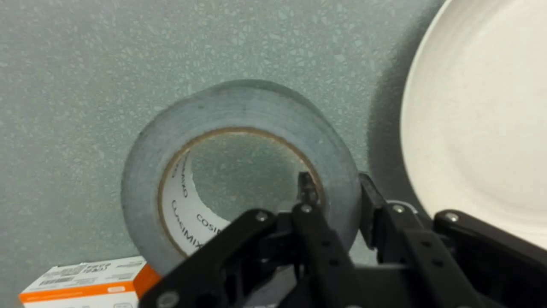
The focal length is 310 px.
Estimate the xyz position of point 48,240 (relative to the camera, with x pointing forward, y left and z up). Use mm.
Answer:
(341, 245, -92)

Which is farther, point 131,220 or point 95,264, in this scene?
point 95,264

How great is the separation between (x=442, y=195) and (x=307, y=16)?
17.4 centimetres

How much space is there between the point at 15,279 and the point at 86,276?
4.90 inches

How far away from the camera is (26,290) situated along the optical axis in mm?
313

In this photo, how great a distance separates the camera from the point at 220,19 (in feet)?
0.82

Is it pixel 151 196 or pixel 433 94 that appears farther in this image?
pixel 433 94

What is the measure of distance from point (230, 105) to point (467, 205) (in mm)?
212

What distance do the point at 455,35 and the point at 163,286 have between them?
0.772 ft

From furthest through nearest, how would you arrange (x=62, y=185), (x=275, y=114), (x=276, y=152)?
1. (x=62, y=185)
2. (x=276, y=152)
3. (x=275, y=114)

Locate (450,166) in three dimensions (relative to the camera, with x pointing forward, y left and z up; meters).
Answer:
(0.247, -0.138, -0.009)

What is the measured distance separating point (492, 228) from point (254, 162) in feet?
0.64

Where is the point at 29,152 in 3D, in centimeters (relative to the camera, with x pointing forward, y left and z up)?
(31.0, 24.3, 0.2)

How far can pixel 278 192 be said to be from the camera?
28.5 centimetres

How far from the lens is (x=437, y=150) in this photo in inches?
9.59

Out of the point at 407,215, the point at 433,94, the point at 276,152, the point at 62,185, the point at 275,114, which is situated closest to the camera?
the point at 407,215

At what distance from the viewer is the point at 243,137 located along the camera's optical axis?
0.28 m

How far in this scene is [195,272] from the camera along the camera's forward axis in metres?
0.09

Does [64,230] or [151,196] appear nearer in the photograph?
[151,196]

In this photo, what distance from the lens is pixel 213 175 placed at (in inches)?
11.38

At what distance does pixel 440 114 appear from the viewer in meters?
0.24

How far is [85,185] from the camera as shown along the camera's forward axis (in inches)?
12.34
